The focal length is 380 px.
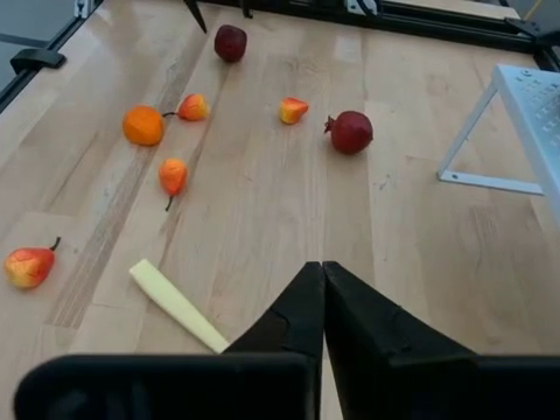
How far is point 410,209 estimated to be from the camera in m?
0.400

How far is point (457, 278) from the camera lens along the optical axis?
35.4cm

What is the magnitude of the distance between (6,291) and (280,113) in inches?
12.83

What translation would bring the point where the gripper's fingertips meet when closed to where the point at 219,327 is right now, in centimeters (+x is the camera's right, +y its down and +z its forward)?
(-6.0, 7.5, 19.3)

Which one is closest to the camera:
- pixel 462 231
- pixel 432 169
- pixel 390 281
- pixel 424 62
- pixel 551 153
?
pixel 551 153

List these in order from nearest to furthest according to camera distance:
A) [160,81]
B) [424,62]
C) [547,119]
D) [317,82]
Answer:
1. [547,119]
2. [160,81]
3. [317,82]
4. [424,62]

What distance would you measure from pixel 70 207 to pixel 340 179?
0.272 metres

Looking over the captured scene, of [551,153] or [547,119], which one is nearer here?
[551,153]

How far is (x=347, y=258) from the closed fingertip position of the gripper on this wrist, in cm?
25.3

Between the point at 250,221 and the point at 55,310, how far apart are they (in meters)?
0.179

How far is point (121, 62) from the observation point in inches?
20.02

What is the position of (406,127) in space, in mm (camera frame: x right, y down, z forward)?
(163, -106, 485)

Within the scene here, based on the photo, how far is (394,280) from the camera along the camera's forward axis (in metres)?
0.345

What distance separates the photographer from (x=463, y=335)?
31.9 centimetres

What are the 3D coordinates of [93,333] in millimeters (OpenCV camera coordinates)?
(-143, 95, 290)

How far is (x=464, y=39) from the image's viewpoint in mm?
638

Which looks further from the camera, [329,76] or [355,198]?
[329,76]

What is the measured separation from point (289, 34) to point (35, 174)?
0.422 m

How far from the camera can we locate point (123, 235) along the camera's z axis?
1.134 ft

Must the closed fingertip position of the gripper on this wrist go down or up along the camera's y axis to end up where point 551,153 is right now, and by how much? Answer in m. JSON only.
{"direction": "up", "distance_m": 0.059}

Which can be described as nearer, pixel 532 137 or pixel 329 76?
pixel 532 137

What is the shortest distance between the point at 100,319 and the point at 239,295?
110mm

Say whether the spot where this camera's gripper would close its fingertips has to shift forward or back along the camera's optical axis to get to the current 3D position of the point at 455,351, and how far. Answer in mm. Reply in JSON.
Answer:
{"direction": "back", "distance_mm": 52}

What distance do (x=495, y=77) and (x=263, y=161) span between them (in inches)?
9.34

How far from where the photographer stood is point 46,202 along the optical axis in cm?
35.8

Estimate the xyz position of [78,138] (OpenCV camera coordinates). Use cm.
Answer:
(-22.0, -7.8, 41.4)

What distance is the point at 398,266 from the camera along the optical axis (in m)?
0.356
